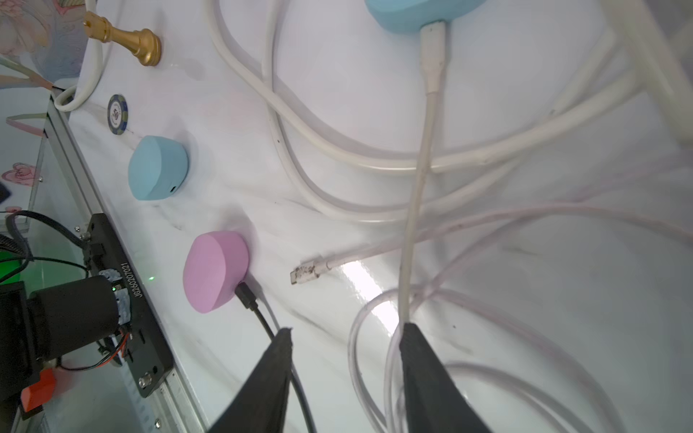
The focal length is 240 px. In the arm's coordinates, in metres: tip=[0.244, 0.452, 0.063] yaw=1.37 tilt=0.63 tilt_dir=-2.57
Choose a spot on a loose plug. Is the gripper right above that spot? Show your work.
Loose plug: at (305, 271)
Going straight down, the gripper lands at: (376, 302)
Error right in the image ≈ -0.046 m
Error up in the image ≈ 0.011 m
Image right, in the arm's axes = (cos(yaw), sin(yaw)) = (cos(1.37), sin(1.37)) = (0.199, 0.980)
Image up, in the arm's axes = (-sin(yaw), cos(yaw)) = (-0.980, 0.199)
Move = error right × image right + error up × image up = -0.046 × (0.199, 0.980) + 0.011 × (-0.980, 0.199) = (-0.020, -0.043) m
New position = tip + move = (0.244, 0.452) + (-0.020, -0.043) = (0.224, 0.409) m
Distance to move = √((-0.020)² + (-0.043)²) = 0.047 m
Lined up (within 0.02 m)? 0.047 ≥ 0.02, so no
